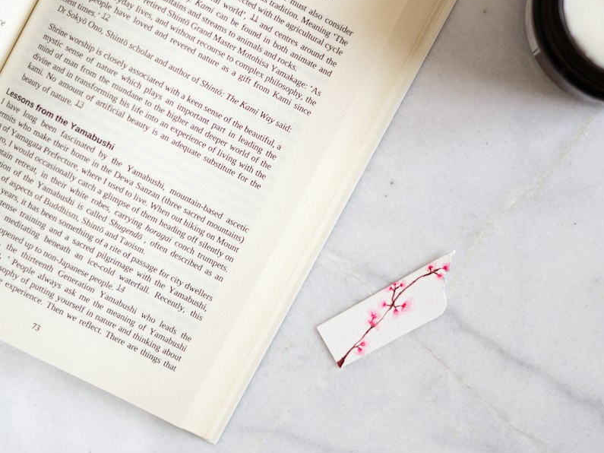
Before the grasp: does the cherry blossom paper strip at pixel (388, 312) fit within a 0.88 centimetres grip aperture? no
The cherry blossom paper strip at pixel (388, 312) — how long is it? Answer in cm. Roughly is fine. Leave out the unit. 6
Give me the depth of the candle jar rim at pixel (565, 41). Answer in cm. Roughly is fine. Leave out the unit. 39
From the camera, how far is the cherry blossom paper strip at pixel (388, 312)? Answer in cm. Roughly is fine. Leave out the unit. 44
